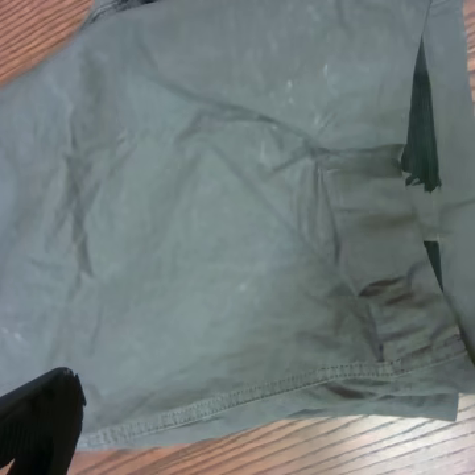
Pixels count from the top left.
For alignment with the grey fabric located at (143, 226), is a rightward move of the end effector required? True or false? false
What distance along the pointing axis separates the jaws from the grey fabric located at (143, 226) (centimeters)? 21.2 cm
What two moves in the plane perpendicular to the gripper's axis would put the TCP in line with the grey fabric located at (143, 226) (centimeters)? 10.1 cm left, then 5.1 cm down
